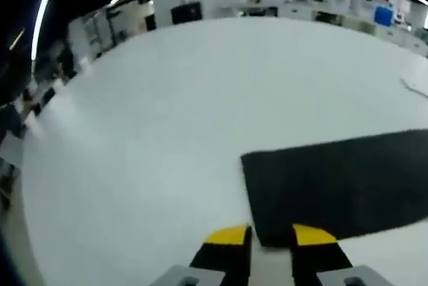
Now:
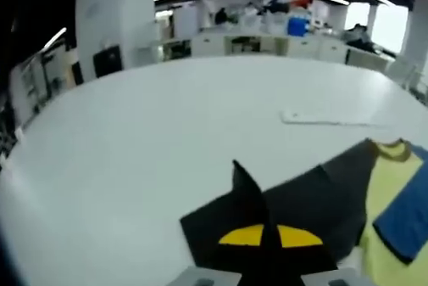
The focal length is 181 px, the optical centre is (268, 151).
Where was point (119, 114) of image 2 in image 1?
[227, 45]
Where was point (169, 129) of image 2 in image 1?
[302, 63]
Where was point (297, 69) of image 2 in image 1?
[398, 52]
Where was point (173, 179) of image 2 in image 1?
[326, 99]
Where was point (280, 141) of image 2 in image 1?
[409, 100]
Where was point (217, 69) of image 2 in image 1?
[325, 32]
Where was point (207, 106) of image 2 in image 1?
[333, 56]
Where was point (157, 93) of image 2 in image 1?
[269, 37]
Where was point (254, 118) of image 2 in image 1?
[381, 77]
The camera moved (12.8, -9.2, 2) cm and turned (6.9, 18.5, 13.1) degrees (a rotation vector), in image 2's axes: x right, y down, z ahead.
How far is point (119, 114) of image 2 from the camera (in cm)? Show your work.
In image 1: (227, 45)
Lens distortion: too large to triangulate
Depth by eye ≈ 39.0 cm
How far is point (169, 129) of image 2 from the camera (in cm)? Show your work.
In image 1: (302, 63)
Lens distortion: too large to triangulate
Depth by eye ≈ 33.5 cm
